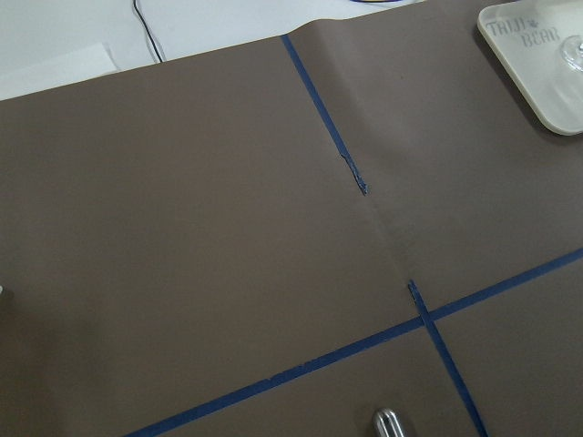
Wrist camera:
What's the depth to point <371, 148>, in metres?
0.499 metres.
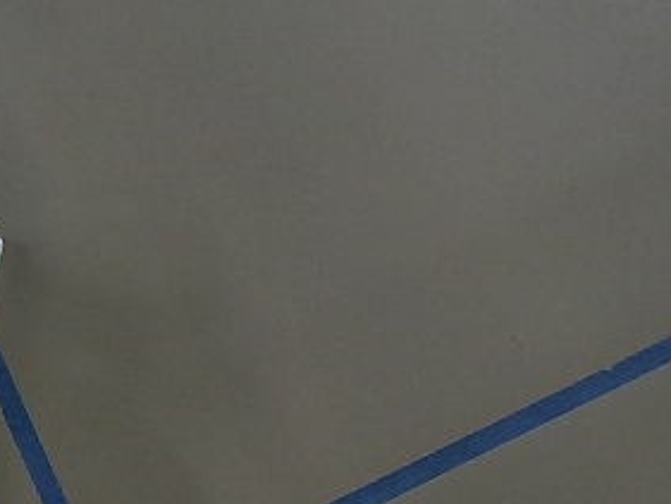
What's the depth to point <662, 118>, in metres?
0.498 metres.
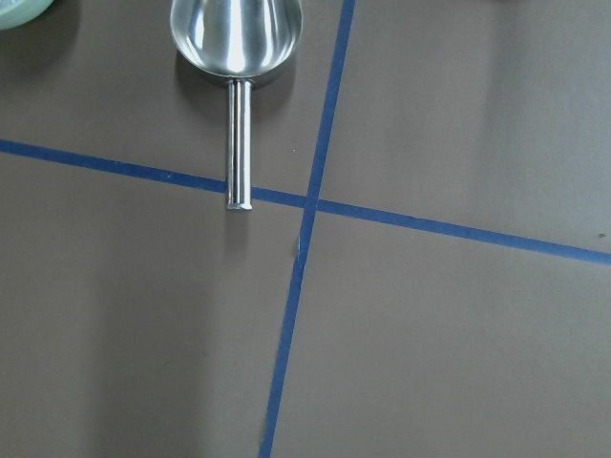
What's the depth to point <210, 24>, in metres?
0.339 metres.
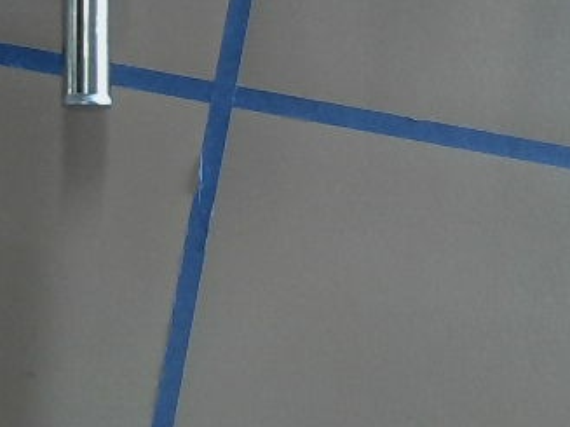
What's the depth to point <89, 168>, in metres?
0.351 metres.
